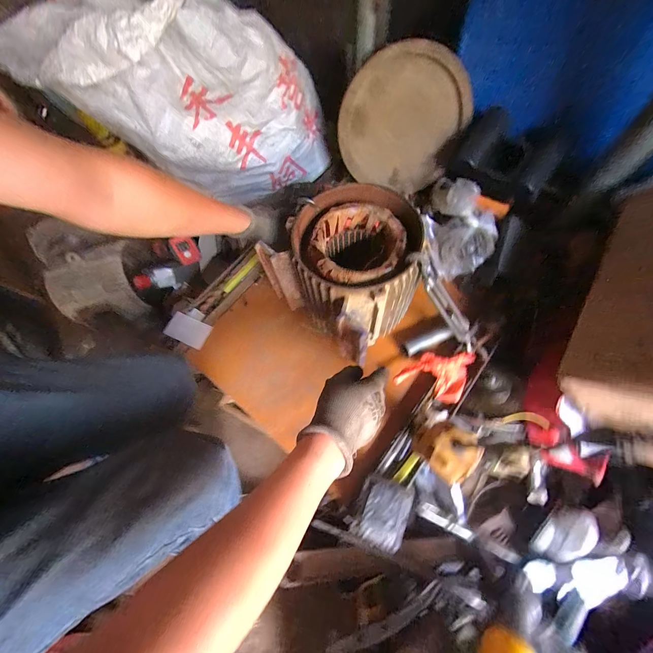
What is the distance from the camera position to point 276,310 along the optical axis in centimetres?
72.0

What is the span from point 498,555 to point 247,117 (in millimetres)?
1064

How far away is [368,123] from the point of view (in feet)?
2.414

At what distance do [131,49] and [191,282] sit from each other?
21.73 inches

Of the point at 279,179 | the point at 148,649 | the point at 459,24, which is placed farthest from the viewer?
the point at 279,179

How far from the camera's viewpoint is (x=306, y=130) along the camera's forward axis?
0.777 m

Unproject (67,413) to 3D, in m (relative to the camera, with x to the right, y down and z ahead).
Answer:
(-0.305, 0.102, 0.344)

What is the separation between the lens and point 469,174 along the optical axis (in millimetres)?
679

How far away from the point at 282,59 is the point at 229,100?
0.497ft

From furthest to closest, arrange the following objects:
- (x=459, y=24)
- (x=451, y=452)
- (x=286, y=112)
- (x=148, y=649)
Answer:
(x=286, y=112), (x=459, y=24), (x=451, y=452), (x=148, y=649)

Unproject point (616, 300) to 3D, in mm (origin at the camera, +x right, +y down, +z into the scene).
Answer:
(481, -43, 485)

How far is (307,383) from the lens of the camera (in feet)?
2.121

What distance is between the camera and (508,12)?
0.440 meters

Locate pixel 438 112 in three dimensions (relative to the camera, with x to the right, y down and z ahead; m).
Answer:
(0.249, -0.473, 0.645)

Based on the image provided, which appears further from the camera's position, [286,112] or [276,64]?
[286,112]

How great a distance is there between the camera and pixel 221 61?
20.12 inches

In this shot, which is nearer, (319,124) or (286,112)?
(286,112)

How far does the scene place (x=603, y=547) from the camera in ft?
1.738

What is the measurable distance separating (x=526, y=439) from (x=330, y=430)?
1.476 ft

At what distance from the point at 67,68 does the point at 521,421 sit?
94.0 centimetres

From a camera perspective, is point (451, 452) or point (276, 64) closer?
point (451, 452)

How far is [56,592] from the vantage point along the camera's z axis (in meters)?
0.252

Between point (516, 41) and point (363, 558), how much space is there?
39.28 inches
